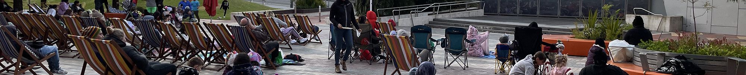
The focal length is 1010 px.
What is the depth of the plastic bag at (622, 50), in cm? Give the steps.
Edge pixels: (608, 47), (634, 47)
Actual size ≈ 28.0 cm
Size in the image = 634 − 608 = 26 px
Distance from the camera = focal length × actual size / size in the image = 1010 × 28.0 / 26 = 1087.7 cm
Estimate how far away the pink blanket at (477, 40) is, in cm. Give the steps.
Edge pixels: (472, 26), (472, 56)
Actual size ≈ 39.1 cm
Size in the image = 56 − 26 = 30 px
Distance from the camera = focal length × actual size / size in the image = 1010 × 39.1 / 30 = 1316.4 cm
